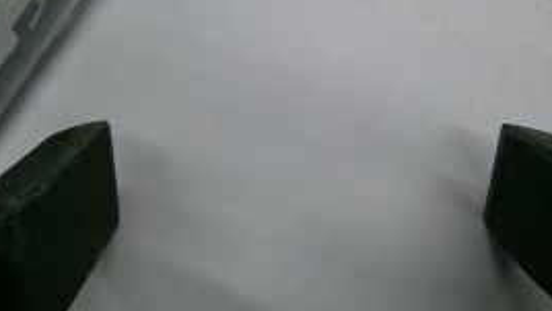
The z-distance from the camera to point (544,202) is 7.7 centimetres.
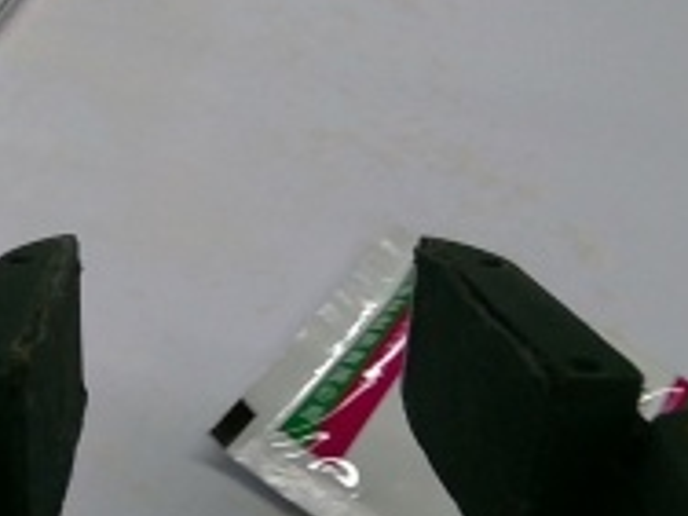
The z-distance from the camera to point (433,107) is 24.8 centimetres.
